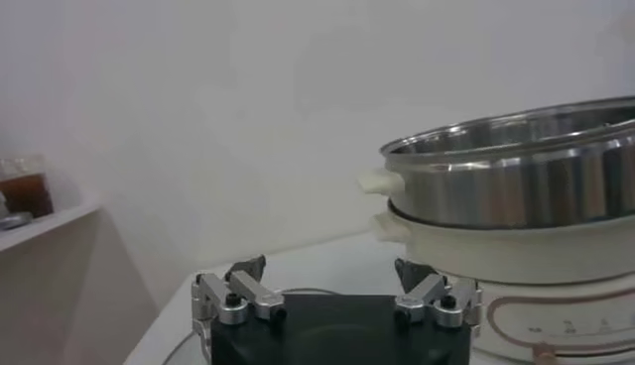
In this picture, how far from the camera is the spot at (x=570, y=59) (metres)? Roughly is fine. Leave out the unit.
0.72
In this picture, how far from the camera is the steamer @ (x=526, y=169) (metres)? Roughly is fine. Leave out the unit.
0.27
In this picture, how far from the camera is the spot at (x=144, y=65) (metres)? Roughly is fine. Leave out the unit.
0.69
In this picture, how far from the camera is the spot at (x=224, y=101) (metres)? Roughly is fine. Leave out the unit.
0.71
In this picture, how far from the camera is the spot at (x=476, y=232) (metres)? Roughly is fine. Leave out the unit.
0.30
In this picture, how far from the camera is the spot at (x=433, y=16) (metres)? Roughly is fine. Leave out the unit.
0.68
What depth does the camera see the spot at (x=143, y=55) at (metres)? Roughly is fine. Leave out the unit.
0.69
